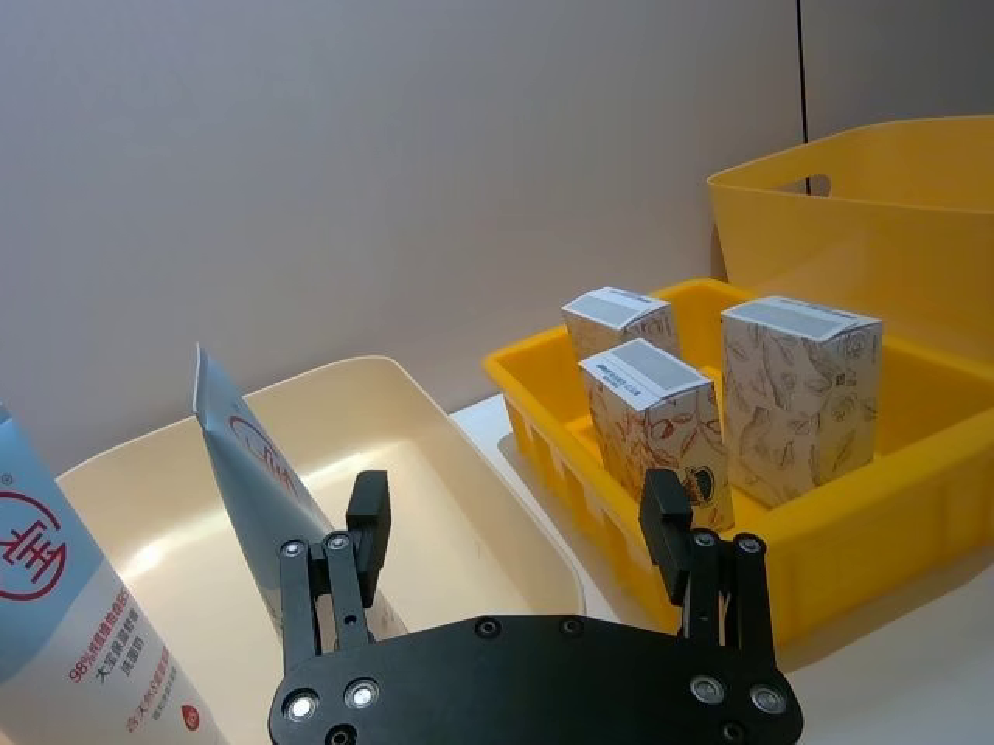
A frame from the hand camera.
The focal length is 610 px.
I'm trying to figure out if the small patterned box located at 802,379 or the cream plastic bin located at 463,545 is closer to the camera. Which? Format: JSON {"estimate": "small patterned box"}
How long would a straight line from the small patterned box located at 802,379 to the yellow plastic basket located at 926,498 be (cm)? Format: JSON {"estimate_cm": 6.5}
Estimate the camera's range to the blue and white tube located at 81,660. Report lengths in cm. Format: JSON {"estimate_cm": 19.9}
